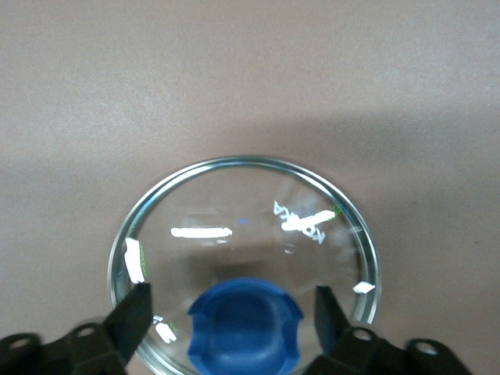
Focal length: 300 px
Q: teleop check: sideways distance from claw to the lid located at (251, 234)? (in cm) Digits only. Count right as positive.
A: 0.9
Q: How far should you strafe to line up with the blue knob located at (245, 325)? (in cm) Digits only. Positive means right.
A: 0.7
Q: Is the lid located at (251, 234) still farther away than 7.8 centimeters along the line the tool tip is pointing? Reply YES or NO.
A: NO.
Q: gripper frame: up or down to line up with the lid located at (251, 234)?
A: up
